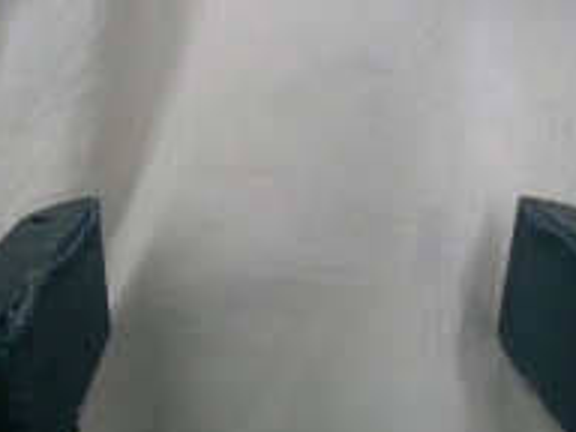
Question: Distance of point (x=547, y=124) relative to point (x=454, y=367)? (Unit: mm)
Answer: Best guess: 67 millimetres.

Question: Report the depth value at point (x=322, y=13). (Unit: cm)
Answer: Somewhere near 16.3 centimetres.

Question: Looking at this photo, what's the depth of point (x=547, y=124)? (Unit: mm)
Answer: Estimated at 160 millimetres.

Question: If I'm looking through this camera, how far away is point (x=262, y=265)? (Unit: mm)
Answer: The camera is 144 millimetres from point (x=262, y=265).

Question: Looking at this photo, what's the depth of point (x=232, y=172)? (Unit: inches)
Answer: I'd say 5.9 inches.

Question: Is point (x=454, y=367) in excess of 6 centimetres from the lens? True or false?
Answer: true

